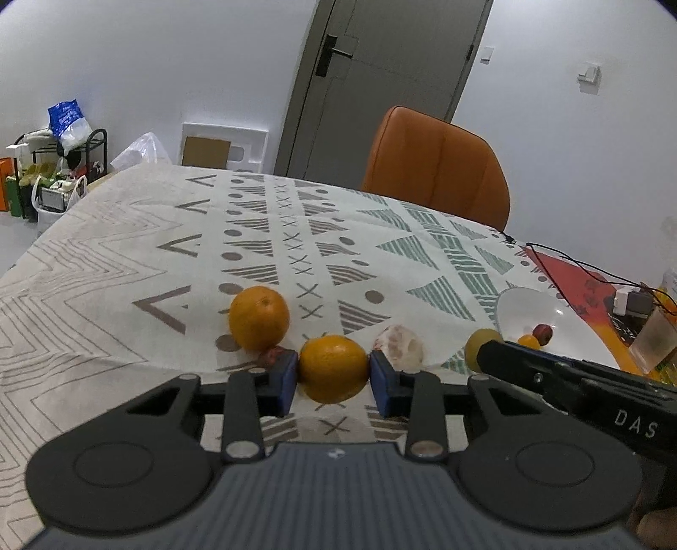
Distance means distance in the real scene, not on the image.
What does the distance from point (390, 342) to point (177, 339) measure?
0.147 m

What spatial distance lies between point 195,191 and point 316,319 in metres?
0.244

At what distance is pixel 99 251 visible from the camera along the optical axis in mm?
222

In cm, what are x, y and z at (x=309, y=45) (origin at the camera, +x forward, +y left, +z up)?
(118.9, 12.2, 113.1)

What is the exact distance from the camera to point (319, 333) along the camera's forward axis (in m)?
0.231

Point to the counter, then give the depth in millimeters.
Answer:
(106, 271), 207 millimeters

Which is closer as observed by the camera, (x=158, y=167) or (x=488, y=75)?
(x=158, y=167)

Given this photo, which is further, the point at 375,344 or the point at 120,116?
the point at 120,116

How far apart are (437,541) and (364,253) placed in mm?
314

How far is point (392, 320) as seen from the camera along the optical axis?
0.263 m

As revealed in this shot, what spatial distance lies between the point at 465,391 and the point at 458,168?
810 millimetres

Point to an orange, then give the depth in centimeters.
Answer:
[333,368], 12.8 centimeters

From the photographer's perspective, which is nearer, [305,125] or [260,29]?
[260,29]

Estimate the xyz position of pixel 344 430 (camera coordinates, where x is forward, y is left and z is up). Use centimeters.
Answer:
(17.4, -0.5, -8.9)

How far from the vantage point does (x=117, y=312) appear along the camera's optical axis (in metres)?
0.181

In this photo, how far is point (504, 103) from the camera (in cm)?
112.0

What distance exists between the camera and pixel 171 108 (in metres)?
1.247

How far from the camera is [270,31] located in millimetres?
1112

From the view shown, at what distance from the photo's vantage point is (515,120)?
1.066 metres
